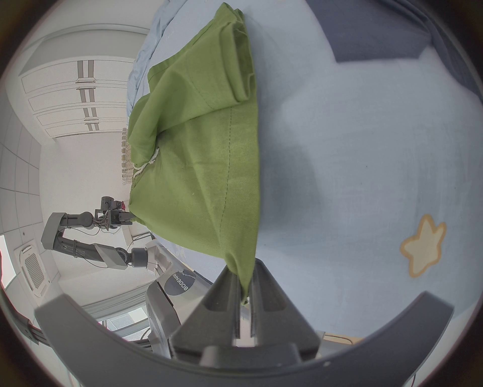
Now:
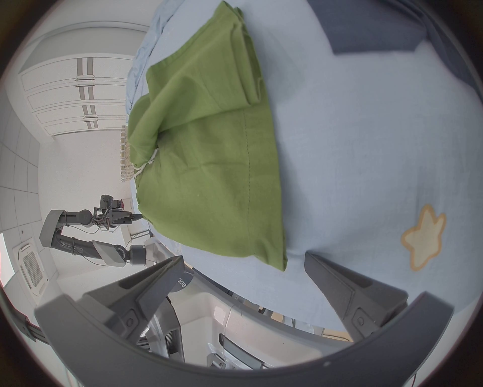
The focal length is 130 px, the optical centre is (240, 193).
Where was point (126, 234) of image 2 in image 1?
[127, 236]
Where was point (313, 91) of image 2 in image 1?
[314, 98]
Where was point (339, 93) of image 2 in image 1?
[341, 100]
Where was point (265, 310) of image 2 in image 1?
hidden
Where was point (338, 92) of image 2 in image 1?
[340, 98]
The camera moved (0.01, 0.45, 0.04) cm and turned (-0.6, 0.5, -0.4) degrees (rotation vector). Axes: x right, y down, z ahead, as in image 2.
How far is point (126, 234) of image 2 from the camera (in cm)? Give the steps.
Same point in image 1: (127, 236)
Lens distortion: too large to triangulate
Depth ~ 220.4 cm
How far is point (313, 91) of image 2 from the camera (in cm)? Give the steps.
Same point in image 1: (314, 98)
Lens distortion: too large to triangulate
Depth ~ 6.0 cm
